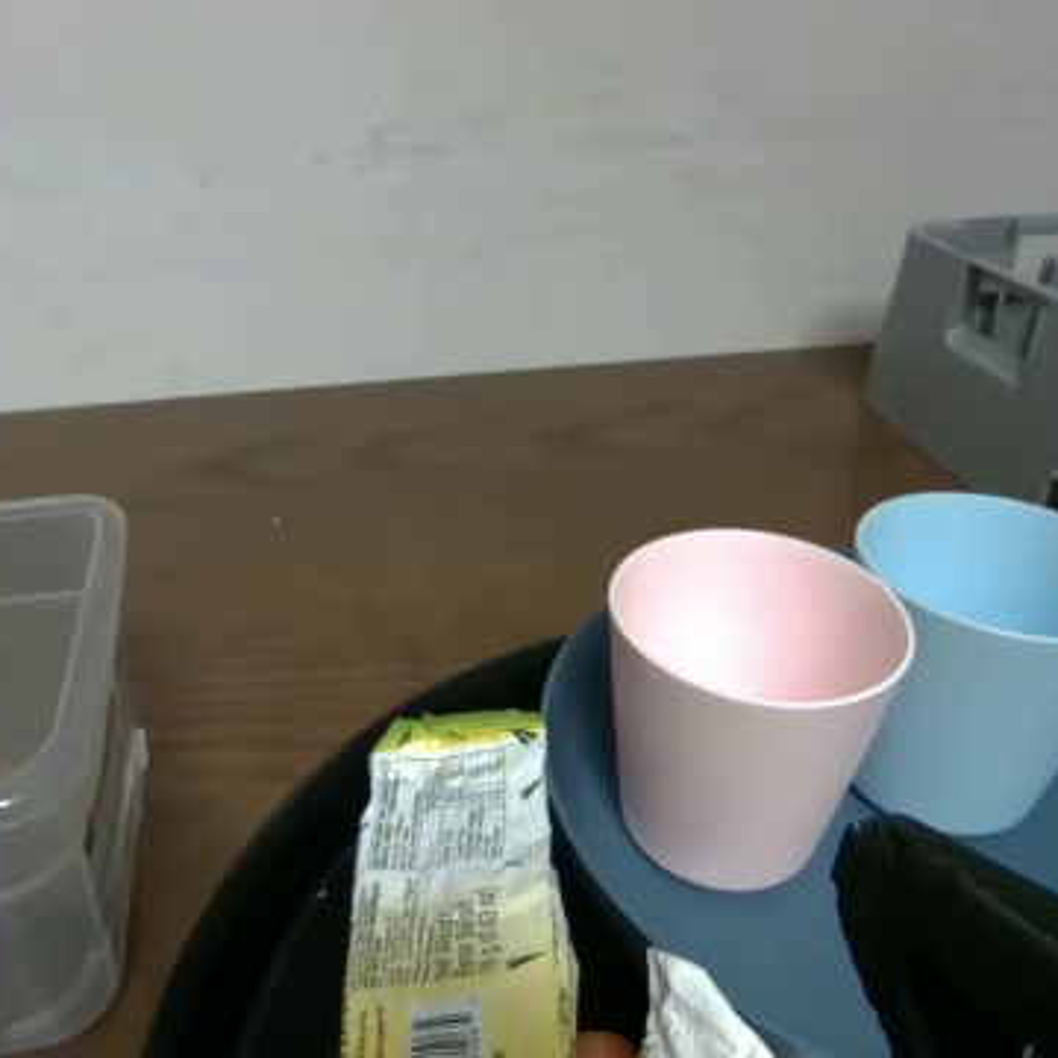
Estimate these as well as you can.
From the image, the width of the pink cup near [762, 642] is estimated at 66 millimeters.
